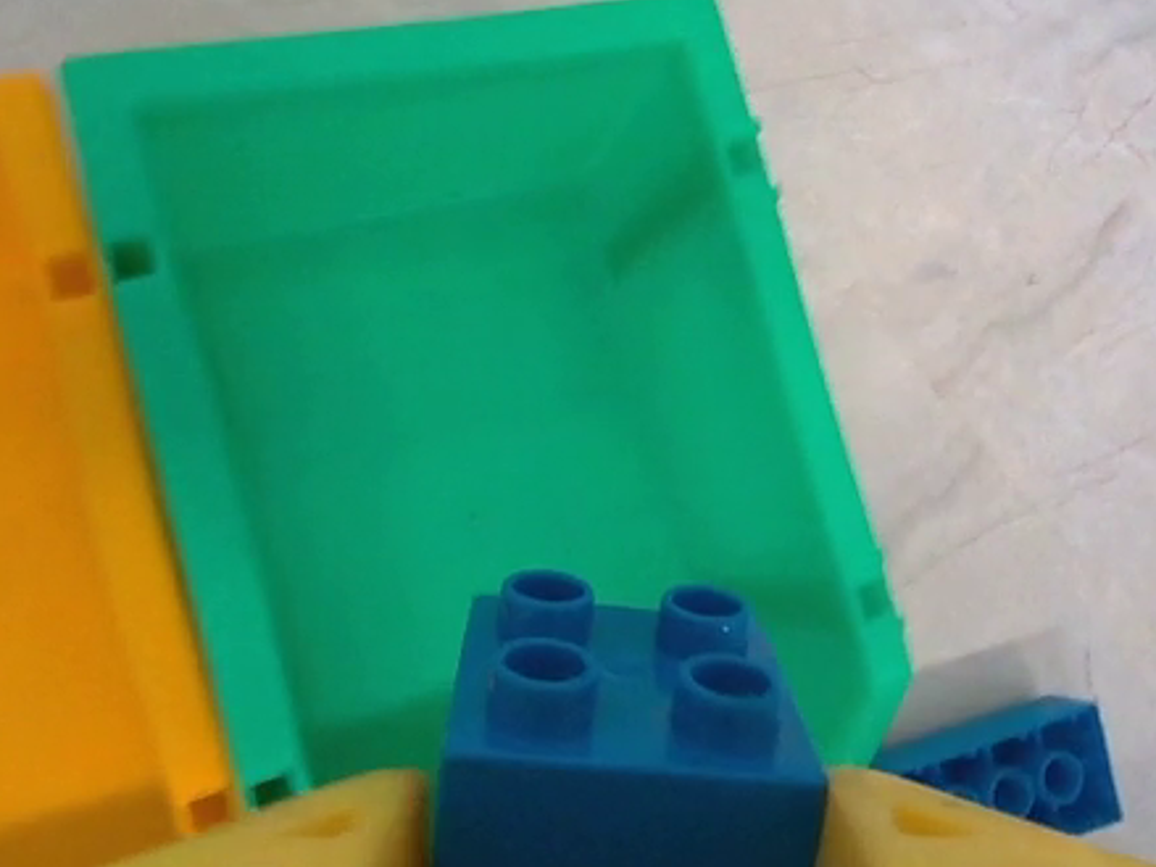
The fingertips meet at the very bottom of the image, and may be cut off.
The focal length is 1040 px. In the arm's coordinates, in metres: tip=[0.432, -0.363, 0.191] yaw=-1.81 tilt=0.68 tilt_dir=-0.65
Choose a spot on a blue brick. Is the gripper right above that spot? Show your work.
Blue brick: pixel (633, 786)
Going straight down, the gripper lands at: (623, 827)
Error right in the image: about -0.003 m
Error up in the image: about 0.007 m
Image right, in the arm's axes = (cos(yaw), sin(yaw)) = (cos(-1.81), sin(-1.81)) = (-0.237, -0.972)
Image up, in the arm's axes = (-sin(yaw), cos(yaw)) = (0.972, -0.237)
Move = error right * image right + error up * image up = -0.003 * (-0.237, -0.972) + 0.007 * (0.972, -0.237) = (0.008, 0.001) m
Goal = tip + move = (0.432, -0.363) + (0.008, 0.001) = (0.440, -0.362) m
Distance to move = sqrt(0.008^2 + 0.001^2) = 0.008 m
Lined up (within 0.02 m)? 0.008 < 0.02, so yes
